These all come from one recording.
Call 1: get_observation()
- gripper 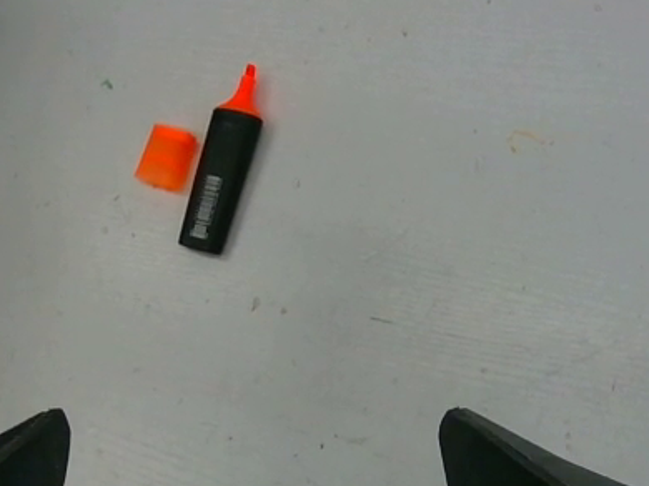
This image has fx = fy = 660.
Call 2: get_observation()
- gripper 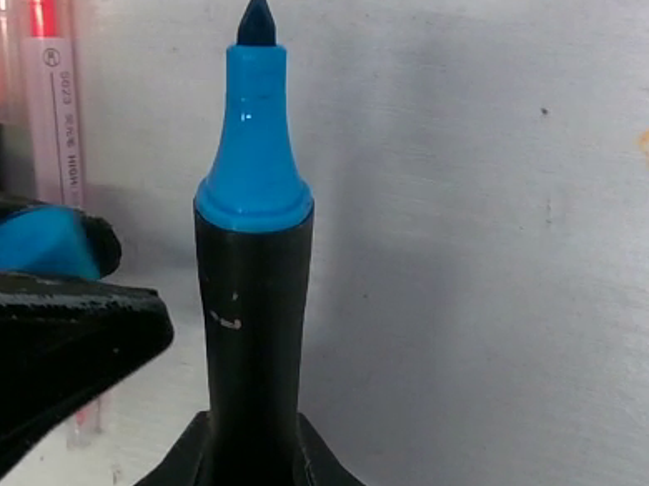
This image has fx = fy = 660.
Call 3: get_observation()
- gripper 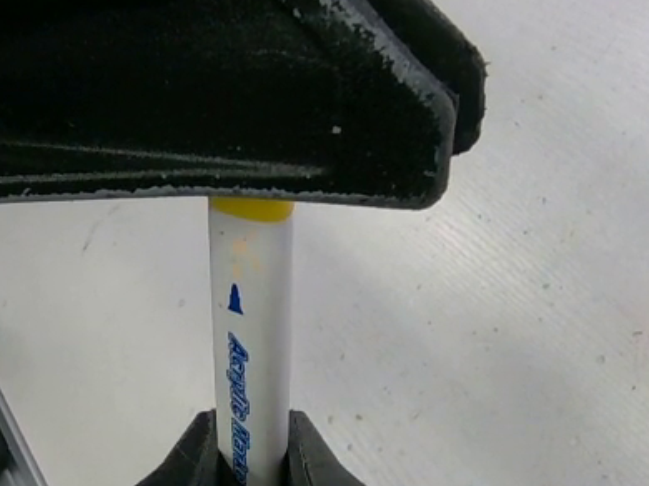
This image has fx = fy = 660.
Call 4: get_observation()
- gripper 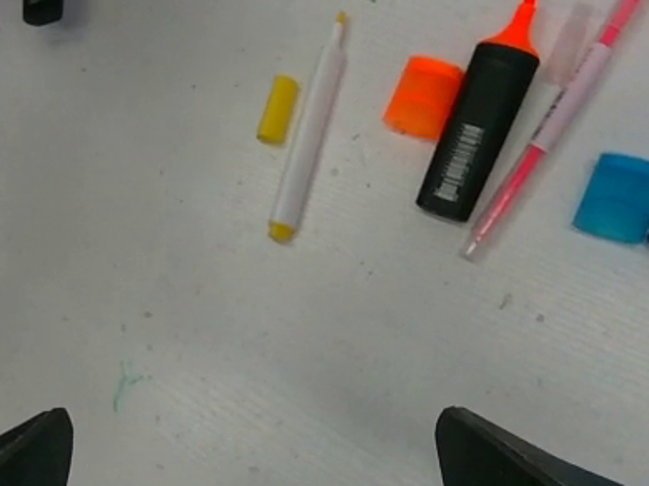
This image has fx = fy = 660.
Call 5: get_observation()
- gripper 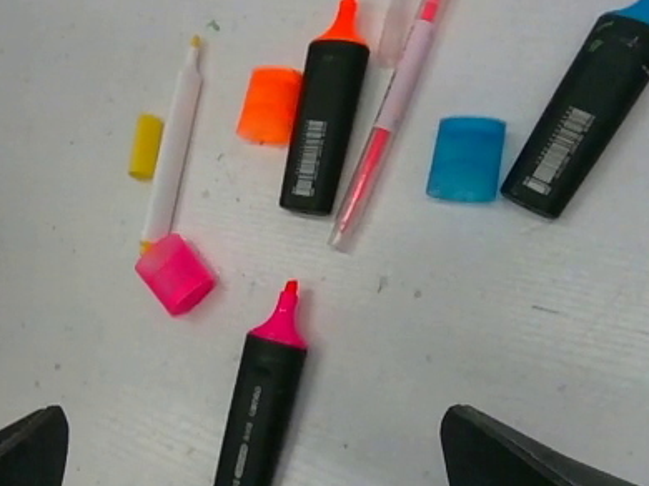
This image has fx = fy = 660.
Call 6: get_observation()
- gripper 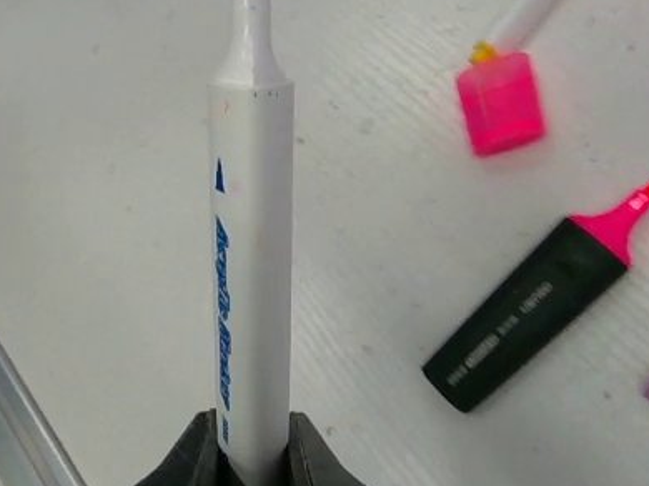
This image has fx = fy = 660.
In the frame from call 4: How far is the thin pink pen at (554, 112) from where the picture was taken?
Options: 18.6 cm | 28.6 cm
28.6 cm

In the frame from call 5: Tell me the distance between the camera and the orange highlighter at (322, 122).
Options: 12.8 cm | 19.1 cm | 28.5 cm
28.5 cm

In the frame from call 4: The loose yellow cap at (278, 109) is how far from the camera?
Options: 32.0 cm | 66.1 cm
32.0 cm

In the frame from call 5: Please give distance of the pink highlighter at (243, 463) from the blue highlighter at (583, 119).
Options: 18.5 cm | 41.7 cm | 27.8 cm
18.5 cm

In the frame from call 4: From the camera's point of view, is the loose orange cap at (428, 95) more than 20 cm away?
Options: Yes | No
Yes

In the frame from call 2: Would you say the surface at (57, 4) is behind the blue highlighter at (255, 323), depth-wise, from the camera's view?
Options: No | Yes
Yes

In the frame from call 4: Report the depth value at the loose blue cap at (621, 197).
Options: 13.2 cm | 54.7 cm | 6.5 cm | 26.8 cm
26.8 cm

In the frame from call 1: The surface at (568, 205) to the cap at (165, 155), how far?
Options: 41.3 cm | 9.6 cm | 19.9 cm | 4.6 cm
19.9 cm

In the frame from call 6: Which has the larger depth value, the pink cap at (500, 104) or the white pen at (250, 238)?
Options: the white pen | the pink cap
the pink cap

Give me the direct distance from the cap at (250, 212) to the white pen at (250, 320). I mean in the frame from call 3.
1.7 cm

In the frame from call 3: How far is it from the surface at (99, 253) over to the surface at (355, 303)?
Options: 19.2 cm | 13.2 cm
19.2 cm

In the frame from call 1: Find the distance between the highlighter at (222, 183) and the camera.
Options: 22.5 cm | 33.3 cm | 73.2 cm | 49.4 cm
33.3 cm

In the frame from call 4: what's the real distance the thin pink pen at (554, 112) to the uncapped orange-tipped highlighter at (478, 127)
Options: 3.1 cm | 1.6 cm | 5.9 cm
3.1 cm

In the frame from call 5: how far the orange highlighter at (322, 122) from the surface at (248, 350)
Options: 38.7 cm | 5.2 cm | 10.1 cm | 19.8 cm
10.1 cm

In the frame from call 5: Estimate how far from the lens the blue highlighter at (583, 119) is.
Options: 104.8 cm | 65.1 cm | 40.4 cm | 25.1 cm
25.1 cm

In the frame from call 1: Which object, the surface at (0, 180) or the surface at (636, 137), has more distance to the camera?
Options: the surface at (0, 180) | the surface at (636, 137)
the surface at (0, 180)

